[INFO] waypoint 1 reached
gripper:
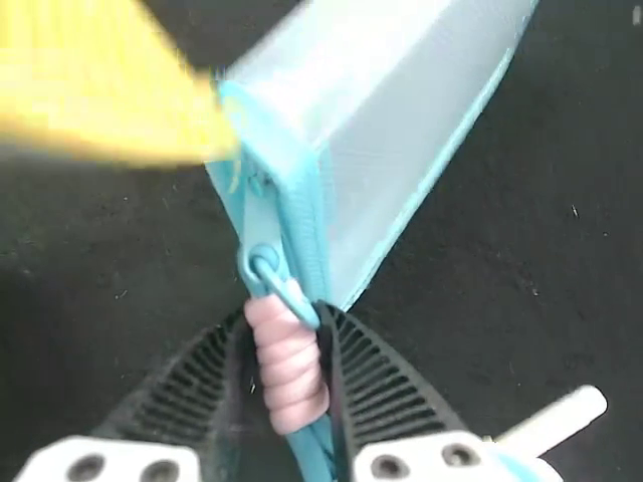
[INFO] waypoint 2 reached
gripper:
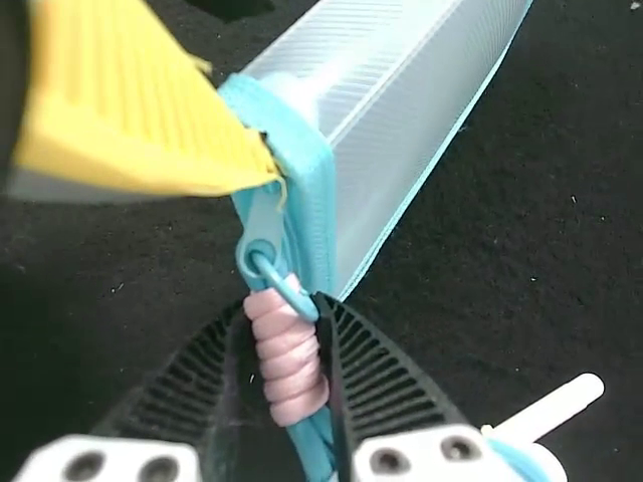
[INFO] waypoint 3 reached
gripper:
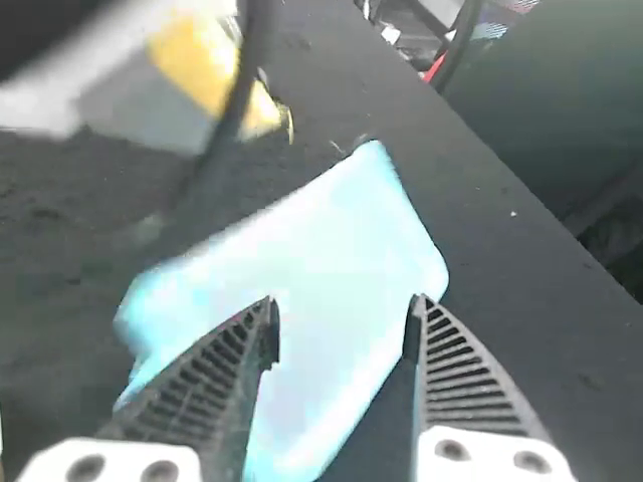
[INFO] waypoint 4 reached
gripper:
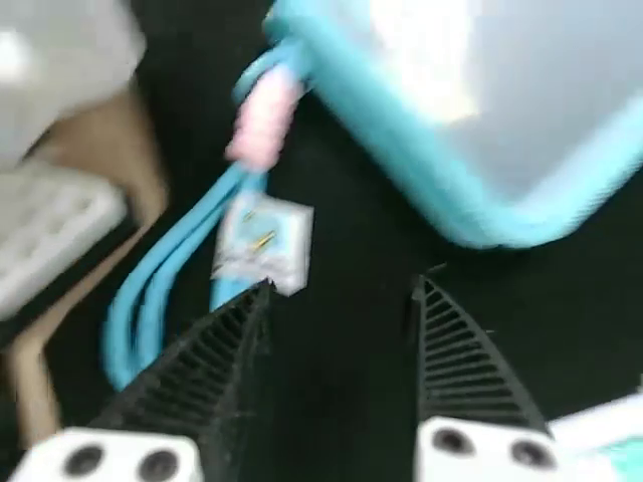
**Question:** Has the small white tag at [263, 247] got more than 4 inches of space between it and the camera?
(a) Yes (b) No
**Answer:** (a)

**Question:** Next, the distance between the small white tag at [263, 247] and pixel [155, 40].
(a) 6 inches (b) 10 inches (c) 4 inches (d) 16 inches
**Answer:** (c)

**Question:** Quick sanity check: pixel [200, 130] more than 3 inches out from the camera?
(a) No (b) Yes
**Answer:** (b)

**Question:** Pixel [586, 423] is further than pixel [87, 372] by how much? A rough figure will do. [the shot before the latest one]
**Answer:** 3 inches

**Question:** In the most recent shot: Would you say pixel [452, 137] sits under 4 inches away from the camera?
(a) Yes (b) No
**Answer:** (b)

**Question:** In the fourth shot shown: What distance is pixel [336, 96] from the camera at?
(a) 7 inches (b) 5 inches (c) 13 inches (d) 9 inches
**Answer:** (a)

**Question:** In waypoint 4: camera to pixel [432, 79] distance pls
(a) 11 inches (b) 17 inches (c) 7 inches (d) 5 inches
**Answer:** (c)

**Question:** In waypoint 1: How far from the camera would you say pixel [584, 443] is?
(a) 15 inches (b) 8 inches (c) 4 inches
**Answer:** (b)

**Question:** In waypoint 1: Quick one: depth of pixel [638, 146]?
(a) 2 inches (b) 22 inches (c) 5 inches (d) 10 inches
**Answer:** (d)

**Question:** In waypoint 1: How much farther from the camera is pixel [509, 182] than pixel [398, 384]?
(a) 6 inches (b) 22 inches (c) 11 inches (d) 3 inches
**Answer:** (a)

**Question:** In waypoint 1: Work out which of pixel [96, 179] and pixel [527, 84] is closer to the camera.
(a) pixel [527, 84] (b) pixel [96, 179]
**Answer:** (b)

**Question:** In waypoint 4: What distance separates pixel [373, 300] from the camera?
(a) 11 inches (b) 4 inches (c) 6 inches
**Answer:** (c)

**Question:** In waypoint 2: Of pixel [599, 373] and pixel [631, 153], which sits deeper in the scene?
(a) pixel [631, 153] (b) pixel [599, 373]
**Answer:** (a)

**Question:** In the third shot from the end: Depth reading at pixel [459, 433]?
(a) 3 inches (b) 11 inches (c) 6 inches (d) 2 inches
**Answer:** (a)

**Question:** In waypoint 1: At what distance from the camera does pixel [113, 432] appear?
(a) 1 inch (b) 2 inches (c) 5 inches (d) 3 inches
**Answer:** (d)

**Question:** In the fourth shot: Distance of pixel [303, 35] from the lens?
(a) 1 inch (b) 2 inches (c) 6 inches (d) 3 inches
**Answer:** (c)

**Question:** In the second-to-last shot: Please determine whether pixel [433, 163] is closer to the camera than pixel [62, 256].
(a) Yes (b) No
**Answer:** (b)

